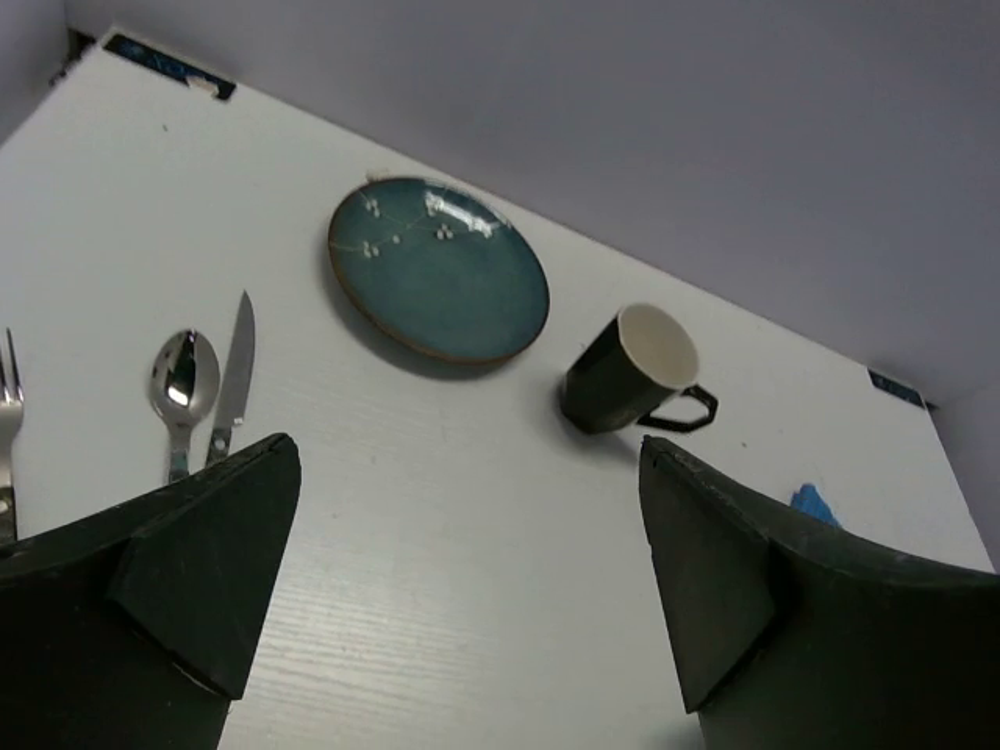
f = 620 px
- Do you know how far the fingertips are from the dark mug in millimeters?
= 339
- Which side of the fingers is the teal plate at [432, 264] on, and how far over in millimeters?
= left by 49
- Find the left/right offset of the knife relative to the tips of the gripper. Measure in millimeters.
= left by 174
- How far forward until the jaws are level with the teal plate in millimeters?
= 360
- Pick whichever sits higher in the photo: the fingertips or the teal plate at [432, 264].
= the teal plate at [432, 264]
